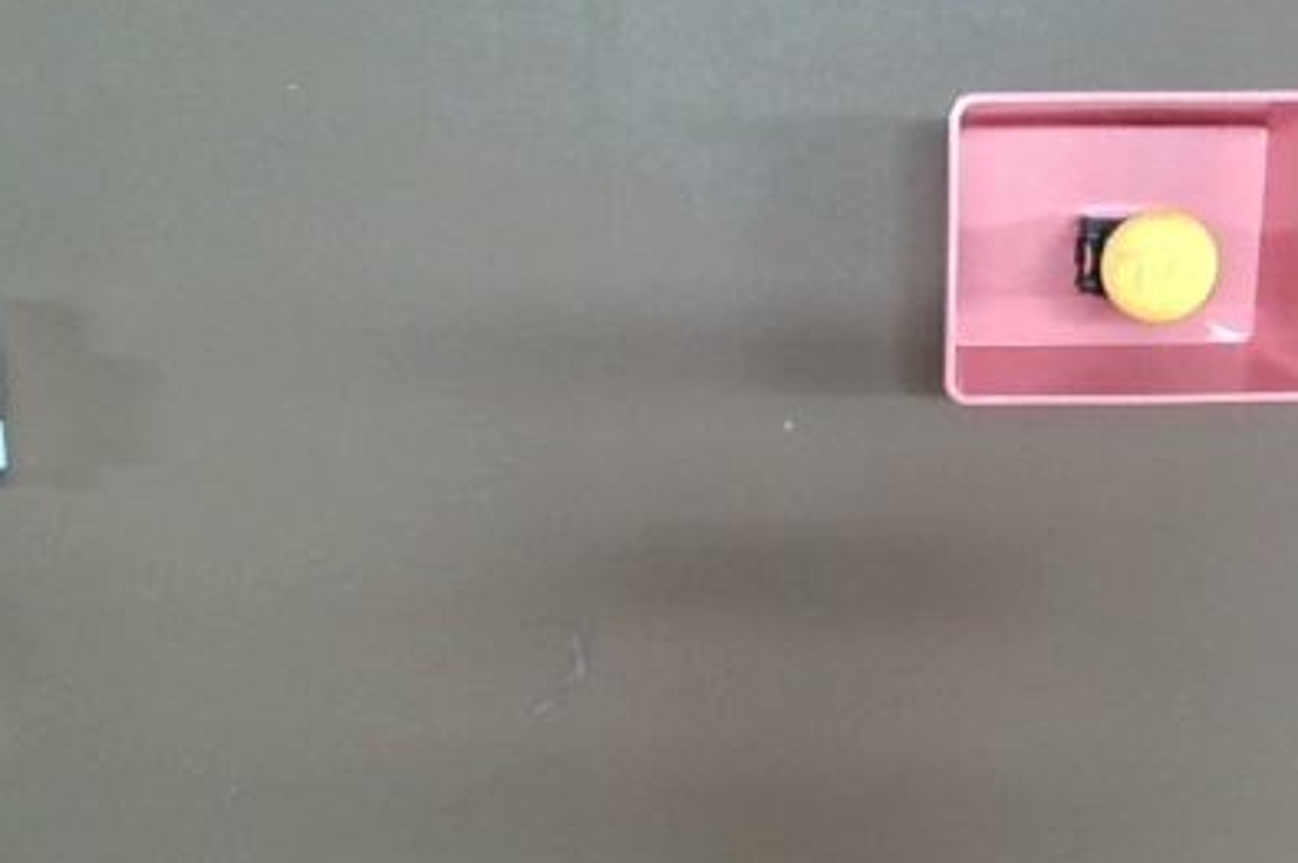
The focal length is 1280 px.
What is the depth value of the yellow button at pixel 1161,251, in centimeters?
43.6 cm
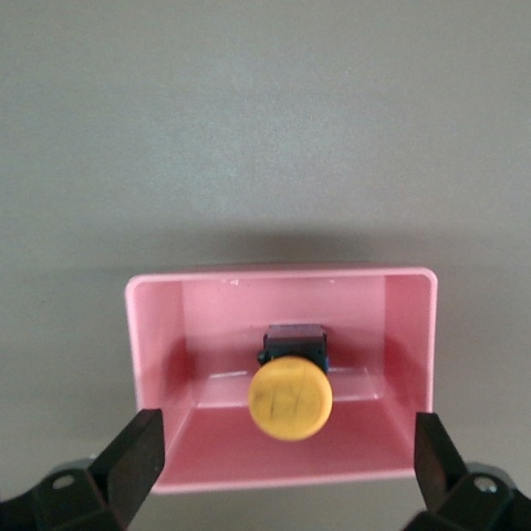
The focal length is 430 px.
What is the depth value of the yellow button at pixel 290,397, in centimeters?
19.3 cm
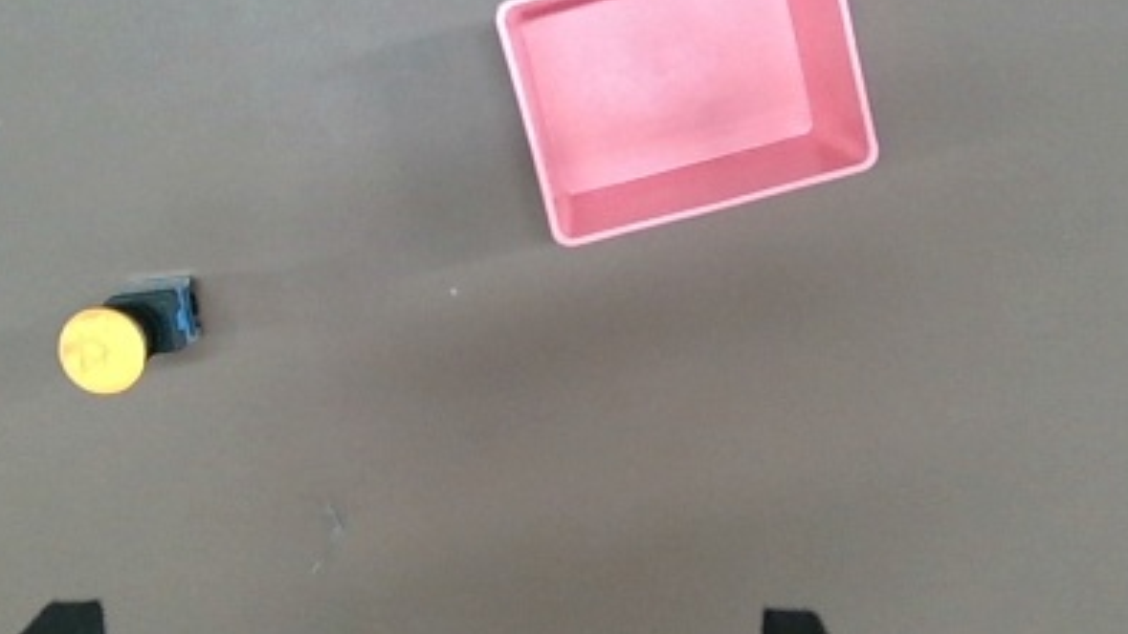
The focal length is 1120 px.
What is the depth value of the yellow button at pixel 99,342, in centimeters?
46.9 cm
